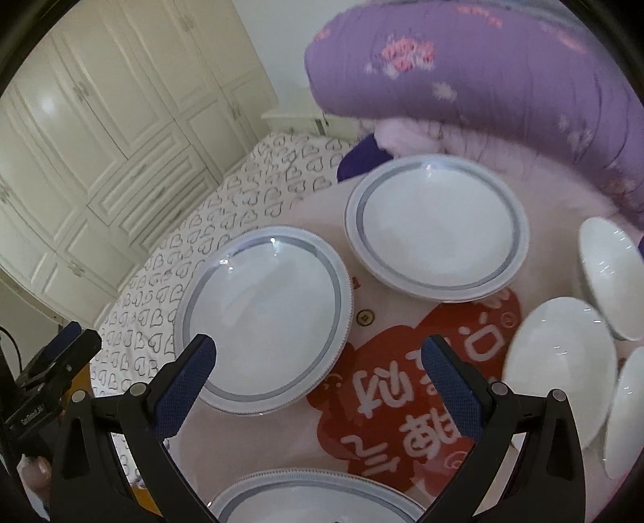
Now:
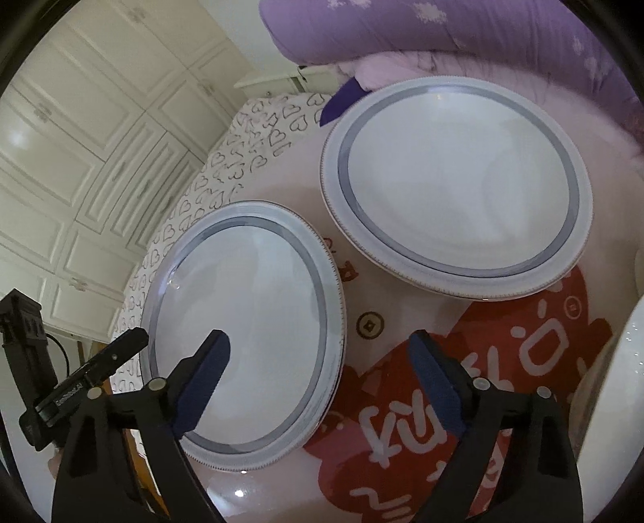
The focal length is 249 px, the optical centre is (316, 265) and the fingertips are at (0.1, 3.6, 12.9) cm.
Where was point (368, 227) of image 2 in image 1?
[371, 253]
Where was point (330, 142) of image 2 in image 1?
[354, 194]
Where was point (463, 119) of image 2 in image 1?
[446, 187]
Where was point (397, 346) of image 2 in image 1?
[381, 332]
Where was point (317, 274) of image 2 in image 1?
[337, 282]
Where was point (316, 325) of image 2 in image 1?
[331, 315]
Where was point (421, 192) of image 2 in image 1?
[409, 235]
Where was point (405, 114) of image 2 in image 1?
[406, 180]
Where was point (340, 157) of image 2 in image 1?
[359, 205]
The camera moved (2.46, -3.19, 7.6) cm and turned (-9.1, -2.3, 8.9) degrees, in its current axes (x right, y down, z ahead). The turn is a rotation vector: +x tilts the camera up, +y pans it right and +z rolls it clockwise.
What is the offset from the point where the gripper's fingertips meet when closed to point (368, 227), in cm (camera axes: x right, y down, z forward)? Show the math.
Same point in image 1: (371, 253)
Lens distortion: small
Without the rotation = (371, 253) rotated by (9.1, 2.3, -8.9) degrees = (377, 203)
Shift in y = 203 - 227 = -24 px
Pixels from centre = 203 - 265 = -62 px
Depth = (focal length * move down - pixels from centre * move ahead) / shift = (249 * (-3.19) - (-62) * 7.6) / (-24) = (-794.31 - (-471.2)) / (-24) = -323.11 / (-24) = 13.5 cm
Right of the camera = (x - centre x) * depth / focal length = (368 - 316) * 13.5 / 249 = 2.8 cm
Down from the camera = (y - centre y) * depth / focal length = (227 - 265) * 13.5 / 249 = -2.1 cm
Offset = (right, down, depth) - fingertips = (2.8, -2.1, 13.5) - (0.1, 3.6, 12.9) = (2.7, -5.7, 0.6) cm
Between the fingers? no
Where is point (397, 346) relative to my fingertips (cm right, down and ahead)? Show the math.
Same point in image 1: (381, 332)
Lens distortion: small
Without the rotation = (381, 332) rotated by (9.1, 2.3, -8.9) degrees = (396, 280)
Shift in y = 280 - 346 = -66 px
Pixels from centre = 280 - 265 = 15 px
Depth = (focal length * move down - pixels from centre * move ahead) / shift = (249 * (-3.19) - 15 * 7.6) / (-66) = (-794.31 - 114) / (-66) = -908.31 / (-66) = 13.8 cm
Right of the camera: about 4.8 cm
Down from the camera: about 4.9 cm
Offset = (right, down, depth) - fingertips = (4.8, 4.9, 13.8) - (0.1, 3.6, 12.9) = (4.7, 1.3, 0.9) cm
Between the fingers? maybe
